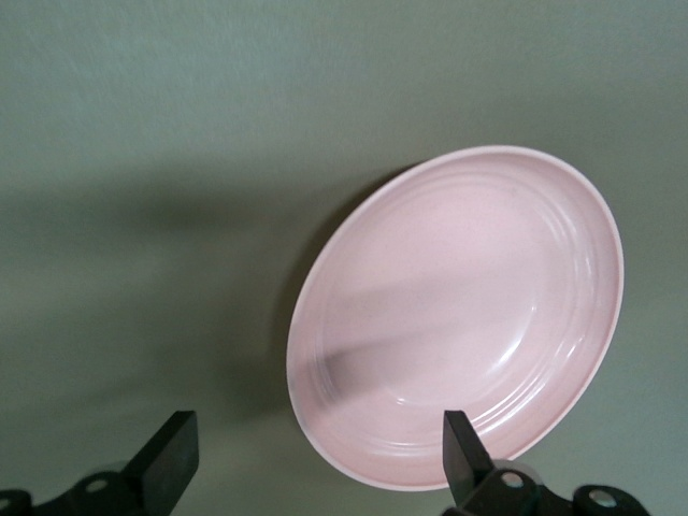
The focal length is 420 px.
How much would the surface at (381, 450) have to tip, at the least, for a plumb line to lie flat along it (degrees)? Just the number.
50
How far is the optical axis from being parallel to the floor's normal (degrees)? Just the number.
24
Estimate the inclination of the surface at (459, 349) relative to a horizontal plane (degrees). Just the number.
1
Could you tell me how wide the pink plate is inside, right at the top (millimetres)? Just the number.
187
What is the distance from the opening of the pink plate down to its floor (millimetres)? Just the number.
23
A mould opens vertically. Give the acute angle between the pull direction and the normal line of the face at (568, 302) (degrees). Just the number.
31
